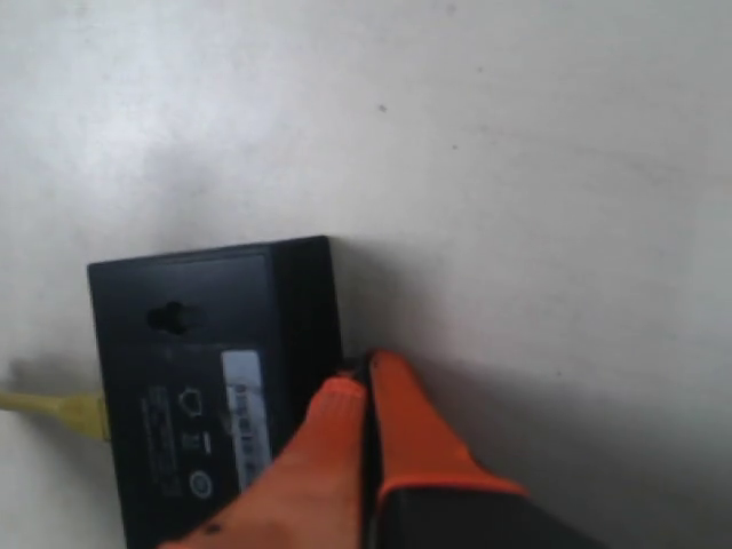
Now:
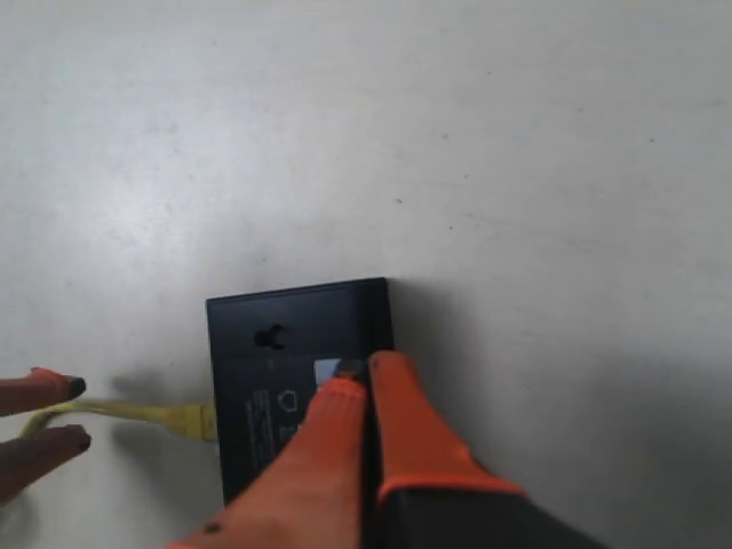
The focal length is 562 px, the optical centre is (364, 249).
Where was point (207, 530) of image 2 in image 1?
on the gripper
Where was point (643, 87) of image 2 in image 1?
out of view
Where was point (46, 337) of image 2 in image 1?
out of view
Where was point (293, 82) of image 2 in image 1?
out of view
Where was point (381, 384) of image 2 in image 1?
on the gripper
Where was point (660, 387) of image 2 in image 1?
out of view
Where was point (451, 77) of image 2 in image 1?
out of view
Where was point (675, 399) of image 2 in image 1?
out of view
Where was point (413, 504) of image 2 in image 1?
on the gripper
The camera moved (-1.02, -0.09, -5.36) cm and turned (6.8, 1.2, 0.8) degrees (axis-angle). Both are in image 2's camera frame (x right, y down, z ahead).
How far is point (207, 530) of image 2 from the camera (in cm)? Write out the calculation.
Match in image 1: it moves with the camera, so can't triangulate
Estimated depth ≈ 6.2 cm
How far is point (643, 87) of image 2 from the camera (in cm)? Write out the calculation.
Match in image 1: out of view, so can't triangulate
Estimated depth ≈ 16.1 cm
